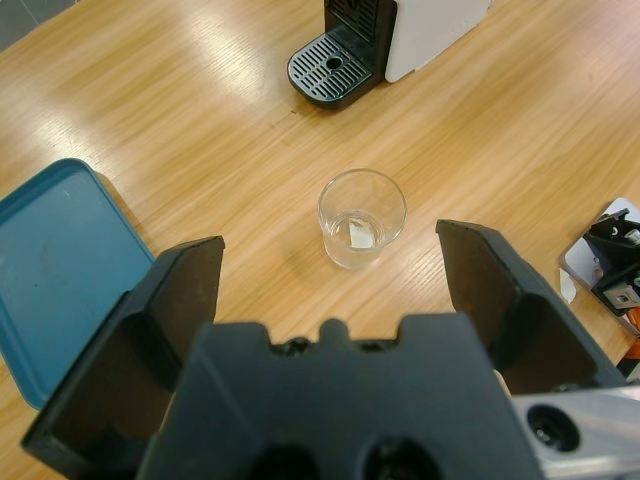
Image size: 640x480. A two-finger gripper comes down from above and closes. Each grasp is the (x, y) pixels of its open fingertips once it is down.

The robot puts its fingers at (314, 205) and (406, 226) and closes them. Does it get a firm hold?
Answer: Yes

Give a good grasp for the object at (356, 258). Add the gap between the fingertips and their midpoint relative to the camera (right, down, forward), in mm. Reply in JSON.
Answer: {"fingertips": [[311, 207], [409, 232]], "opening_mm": 90, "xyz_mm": [29, -35, 265]}

